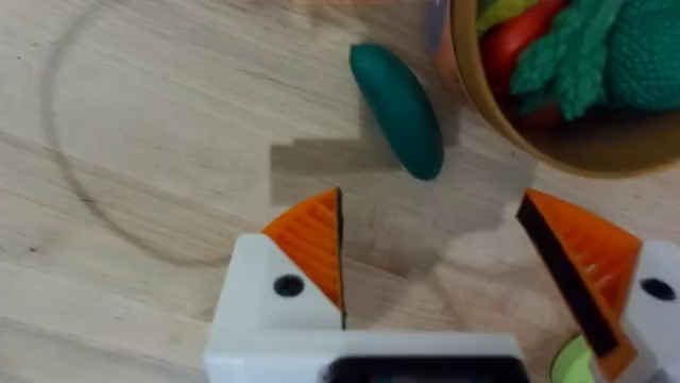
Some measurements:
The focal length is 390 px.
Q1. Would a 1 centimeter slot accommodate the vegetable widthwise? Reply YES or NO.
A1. NO

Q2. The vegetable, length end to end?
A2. The object referred to as the vegetable is roughly 8.8 centimeters long.

